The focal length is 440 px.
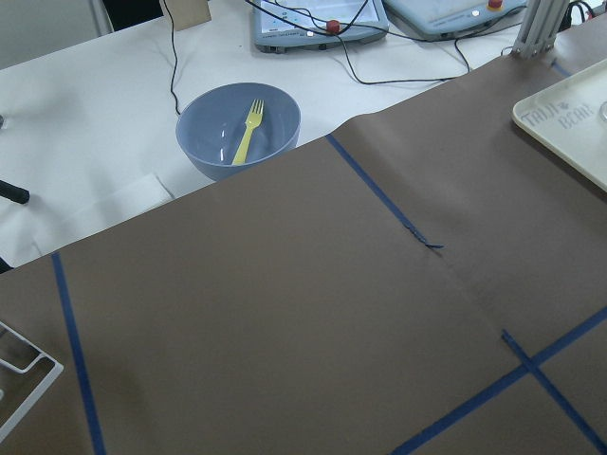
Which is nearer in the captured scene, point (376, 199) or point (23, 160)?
point (376, 199)

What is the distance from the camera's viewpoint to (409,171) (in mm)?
602

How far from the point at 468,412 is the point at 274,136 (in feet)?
1.646

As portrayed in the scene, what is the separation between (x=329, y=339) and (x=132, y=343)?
0.213 metres

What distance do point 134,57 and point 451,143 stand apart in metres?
0.728

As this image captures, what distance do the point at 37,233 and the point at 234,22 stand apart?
65.2 cm

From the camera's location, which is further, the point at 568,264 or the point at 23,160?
the point at 23,160

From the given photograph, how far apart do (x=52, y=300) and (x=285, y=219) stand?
0.289 m

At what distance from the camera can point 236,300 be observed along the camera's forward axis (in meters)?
0.500

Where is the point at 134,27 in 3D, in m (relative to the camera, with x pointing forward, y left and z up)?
(1.044, 0.403, 0.480)

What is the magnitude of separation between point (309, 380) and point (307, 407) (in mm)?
26

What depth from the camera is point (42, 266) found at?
539 millimetres

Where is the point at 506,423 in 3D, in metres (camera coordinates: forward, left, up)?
(0.412, -0.190, -0.181)

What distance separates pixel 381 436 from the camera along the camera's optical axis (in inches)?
16.16

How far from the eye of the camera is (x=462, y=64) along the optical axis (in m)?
0.896

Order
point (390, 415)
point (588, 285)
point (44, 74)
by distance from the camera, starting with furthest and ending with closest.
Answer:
1. point (44, 74)
2. point (588, 285)
3. point (390, 415)

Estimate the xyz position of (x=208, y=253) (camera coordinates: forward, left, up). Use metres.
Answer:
(0.539, 0.117, -0.029)

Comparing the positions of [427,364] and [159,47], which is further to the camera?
[159,47]

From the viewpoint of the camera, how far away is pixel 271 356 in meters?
0.460

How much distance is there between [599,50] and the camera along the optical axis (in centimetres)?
73.5

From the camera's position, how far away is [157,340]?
0.477m

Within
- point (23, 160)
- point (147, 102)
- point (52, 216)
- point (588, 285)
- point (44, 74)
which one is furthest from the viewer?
point (44, 74)

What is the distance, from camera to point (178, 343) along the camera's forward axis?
1.554 feet
